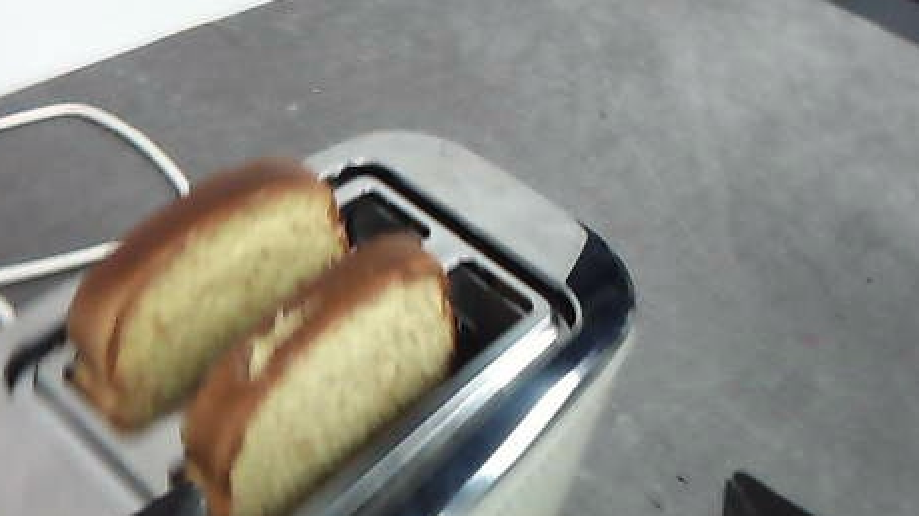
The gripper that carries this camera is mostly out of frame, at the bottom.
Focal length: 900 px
(1) From where this photo was taken, how far away is the bread near (216, 259)? A rough figure will do.
Solution: 0.29 m
(2) Q: lateral offset of the bread near (216, 259) from the end effector's fingertips. A rough figure will do.
Solution: Left by 0.08 m
